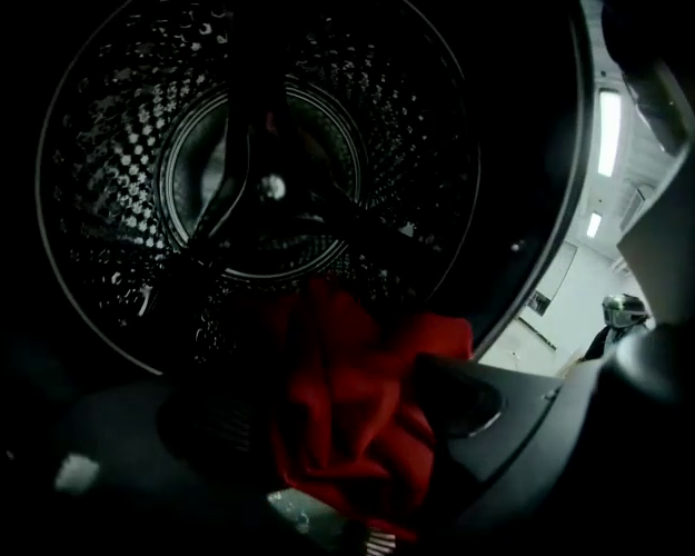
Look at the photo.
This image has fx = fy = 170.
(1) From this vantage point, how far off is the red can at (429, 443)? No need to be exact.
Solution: Can't see any red can.
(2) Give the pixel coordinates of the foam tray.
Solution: Foam tray not found.
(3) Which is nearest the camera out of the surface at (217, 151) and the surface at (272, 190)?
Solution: The surface at (217, 151).
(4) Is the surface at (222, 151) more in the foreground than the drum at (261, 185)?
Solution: Yes.
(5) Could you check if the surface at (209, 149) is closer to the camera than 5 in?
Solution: No.
